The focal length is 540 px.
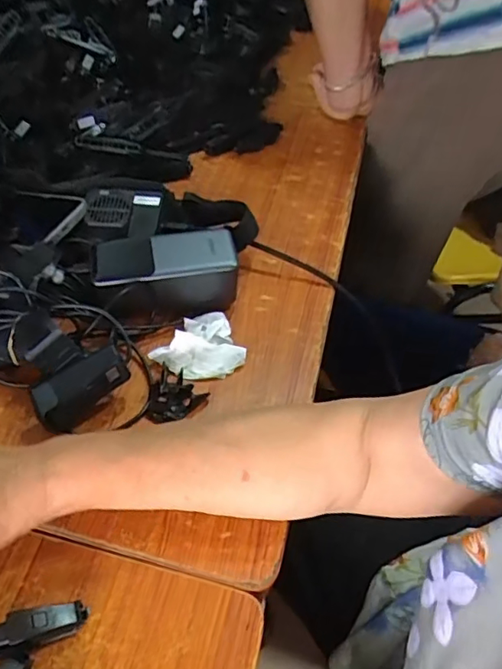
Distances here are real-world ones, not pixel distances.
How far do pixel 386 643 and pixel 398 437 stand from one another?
0.211m

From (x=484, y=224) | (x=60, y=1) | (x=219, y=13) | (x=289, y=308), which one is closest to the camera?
(x=289, y=308)

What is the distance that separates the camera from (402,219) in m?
0.831

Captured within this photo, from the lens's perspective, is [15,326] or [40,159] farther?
[40,159]

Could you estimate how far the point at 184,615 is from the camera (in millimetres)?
319

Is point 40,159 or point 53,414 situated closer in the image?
point 53,414

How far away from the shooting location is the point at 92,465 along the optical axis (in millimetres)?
313

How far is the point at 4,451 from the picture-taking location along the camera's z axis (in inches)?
12.43

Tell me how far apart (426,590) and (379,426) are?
0.316 ft

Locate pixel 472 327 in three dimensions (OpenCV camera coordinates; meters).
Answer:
(0.380, -0.004, 0.995)

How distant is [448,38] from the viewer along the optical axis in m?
0.643

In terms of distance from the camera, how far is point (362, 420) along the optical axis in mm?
348

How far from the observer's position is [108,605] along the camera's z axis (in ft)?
1.039

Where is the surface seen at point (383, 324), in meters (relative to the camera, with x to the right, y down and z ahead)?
(0.226, -0.011, 0.983)

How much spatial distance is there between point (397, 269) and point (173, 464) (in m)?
0.698

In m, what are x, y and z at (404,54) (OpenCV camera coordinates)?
(0.169, -0.312, 0.684)

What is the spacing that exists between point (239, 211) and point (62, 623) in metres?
0.418

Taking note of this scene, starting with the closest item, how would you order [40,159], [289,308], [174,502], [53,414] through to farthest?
[174,502] → [53,414] → [289,308] → [40,159]

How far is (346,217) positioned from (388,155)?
165mm

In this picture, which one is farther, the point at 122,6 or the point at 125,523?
the point at 122,6

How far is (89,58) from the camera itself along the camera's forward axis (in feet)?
2.253

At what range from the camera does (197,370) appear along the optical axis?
1.493 feet
